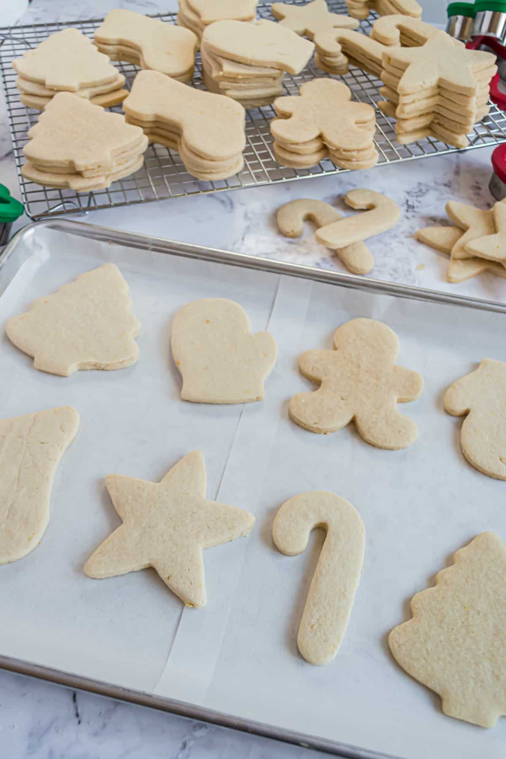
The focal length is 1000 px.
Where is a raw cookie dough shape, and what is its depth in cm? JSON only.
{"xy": [328, 566], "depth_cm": 50.1}
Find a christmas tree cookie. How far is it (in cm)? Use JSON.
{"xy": [80, 326], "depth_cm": 58.5}
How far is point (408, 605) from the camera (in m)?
0.496
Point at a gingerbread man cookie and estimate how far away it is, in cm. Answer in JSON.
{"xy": [359, 387], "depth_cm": 56.8}
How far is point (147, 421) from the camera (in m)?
0.555
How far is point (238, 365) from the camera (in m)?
0.575
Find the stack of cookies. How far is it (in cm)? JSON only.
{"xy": [82, 146], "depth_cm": 62.6}
